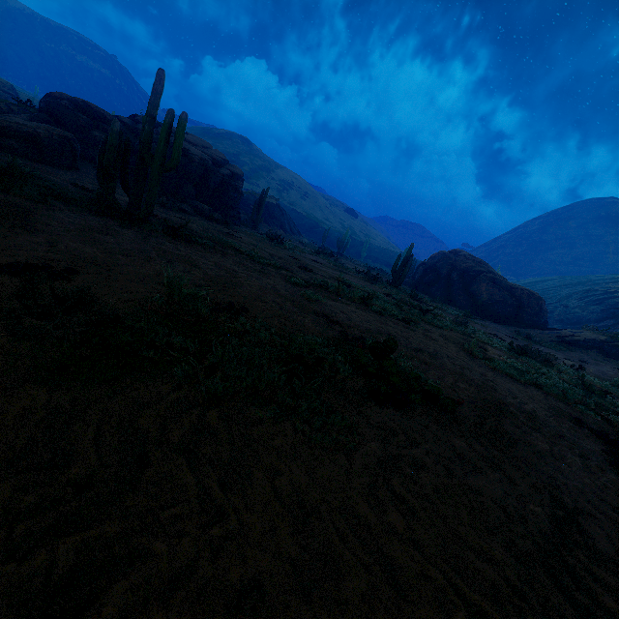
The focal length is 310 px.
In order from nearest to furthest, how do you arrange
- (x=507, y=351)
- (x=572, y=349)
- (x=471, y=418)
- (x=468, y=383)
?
1. (x=471, y=418)
2. (x=468, y=383)
3. (x=507, y=351)
4. (x=572, y=349)

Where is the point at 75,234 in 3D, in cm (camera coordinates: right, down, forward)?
(-394, -126, 522)

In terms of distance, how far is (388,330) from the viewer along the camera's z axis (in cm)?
721

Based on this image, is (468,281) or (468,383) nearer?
(468,383)

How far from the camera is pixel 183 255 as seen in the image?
21.8 feet

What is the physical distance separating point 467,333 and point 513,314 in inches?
566

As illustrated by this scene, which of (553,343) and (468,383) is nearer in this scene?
(468,383)

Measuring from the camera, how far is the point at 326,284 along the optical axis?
10000 mm

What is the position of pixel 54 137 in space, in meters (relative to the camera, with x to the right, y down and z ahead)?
(-10.63, -7.16, 12.91)

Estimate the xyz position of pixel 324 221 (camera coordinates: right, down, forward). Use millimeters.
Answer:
(3463, -20445, 71500)

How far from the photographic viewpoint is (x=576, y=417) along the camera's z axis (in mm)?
5688

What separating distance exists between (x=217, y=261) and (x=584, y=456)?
742cm

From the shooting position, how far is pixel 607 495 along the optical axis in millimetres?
3279

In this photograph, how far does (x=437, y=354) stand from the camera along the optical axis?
666 centimetres

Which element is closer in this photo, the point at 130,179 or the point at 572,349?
the point at 130,179

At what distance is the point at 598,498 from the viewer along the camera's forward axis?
10.3ft

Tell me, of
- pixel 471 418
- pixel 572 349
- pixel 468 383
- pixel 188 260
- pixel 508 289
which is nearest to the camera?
pixel 471 418

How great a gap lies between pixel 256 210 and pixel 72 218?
2017 centimetres

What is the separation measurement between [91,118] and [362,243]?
2297 inches

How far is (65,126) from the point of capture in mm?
17031

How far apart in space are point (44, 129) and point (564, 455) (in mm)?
19853

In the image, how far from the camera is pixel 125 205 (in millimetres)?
10664

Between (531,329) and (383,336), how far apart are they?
858 inches
